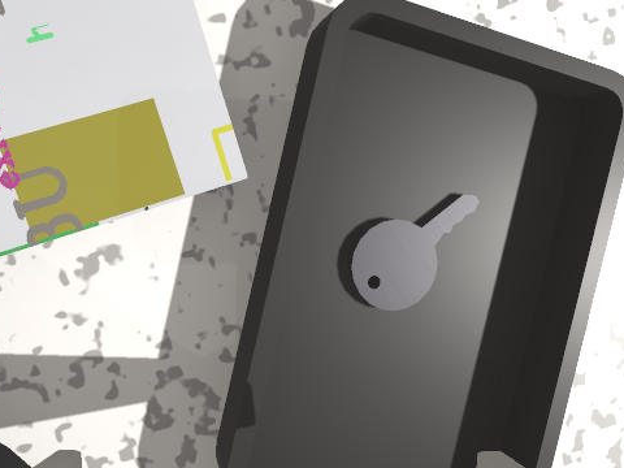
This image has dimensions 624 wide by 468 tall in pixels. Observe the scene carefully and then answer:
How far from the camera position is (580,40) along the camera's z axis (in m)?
0.191

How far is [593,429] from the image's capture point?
206 millimetres

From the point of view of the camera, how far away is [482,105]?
18.0 centimetres

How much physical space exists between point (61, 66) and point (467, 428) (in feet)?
0.522

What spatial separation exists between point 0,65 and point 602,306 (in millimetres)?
196

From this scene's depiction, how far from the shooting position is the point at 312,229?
0.551 feet

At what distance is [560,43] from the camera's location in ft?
0.621

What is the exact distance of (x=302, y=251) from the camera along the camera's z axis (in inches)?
6.60

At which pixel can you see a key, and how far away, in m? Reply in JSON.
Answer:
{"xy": [402, 256], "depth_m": 0.173}

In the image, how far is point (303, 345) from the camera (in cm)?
17.0

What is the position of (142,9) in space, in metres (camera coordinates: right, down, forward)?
(-0.042, -0.055, 0.139)

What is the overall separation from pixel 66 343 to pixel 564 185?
0.522 ft

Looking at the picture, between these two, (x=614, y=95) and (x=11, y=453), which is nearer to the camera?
(x=11, y=453)

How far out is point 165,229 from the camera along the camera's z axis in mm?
159

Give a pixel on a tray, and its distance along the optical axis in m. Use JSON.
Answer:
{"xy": [495, 267], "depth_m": 0.186}

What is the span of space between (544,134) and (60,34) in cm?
14.4

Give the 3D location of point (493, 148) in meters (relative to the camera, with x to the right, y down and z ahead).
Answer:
(0.056, -0.026, 0.182)
